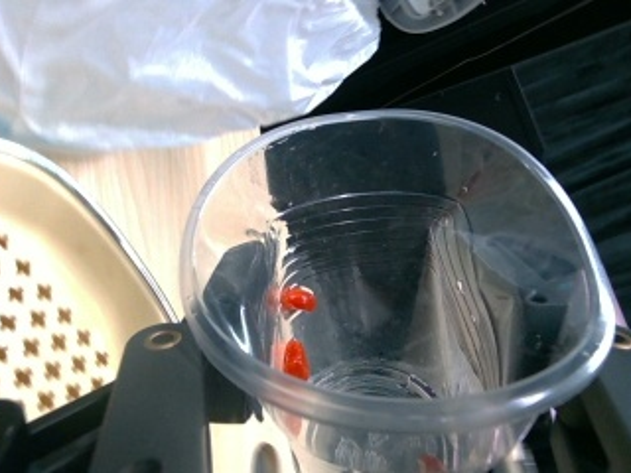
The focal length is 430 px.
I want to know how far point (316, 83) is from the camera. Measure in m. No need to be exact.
Somewhere near 0.25 m.
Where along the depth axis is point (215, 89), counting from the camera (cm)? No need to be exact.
The depth is 22 cm.
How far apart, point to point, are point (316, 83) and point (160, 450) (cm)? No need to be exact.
Approximately 23 cm.
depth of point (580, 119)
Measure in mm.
The depth is 1589 mm.
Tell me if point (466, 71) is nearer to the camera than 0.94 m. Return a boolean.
false
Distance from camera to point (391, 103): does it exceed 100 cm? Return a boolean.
true
